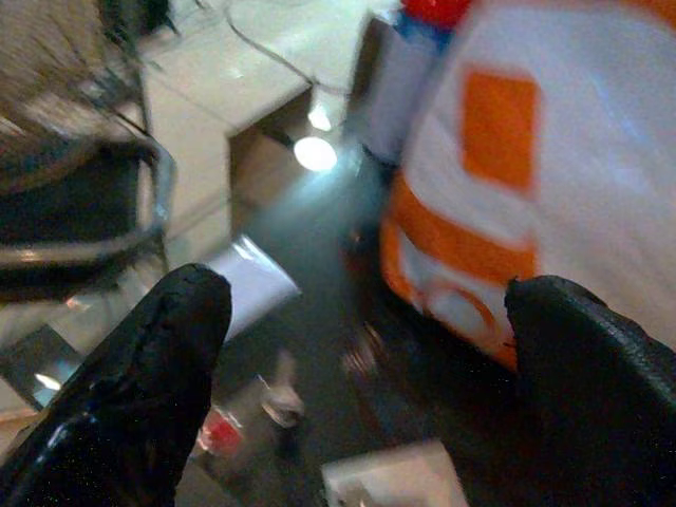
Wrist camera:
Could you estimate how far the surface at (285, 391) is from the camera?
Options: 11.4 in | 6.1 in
11.4 in
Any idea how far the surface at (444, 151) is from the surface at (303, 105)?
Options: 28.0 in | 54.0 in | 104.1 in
28.0 in
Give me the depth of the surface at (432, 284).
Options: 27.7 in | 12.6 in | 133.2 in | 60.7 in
12.6 in
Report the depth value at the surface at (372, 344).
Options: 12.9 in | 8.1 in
12.9 in
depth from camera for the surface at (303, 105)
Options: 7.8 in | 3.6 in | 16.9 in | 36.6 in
36.6 in
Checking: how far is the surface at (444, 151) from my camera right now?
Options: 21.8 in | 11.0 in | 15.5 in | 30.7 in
11.0 in
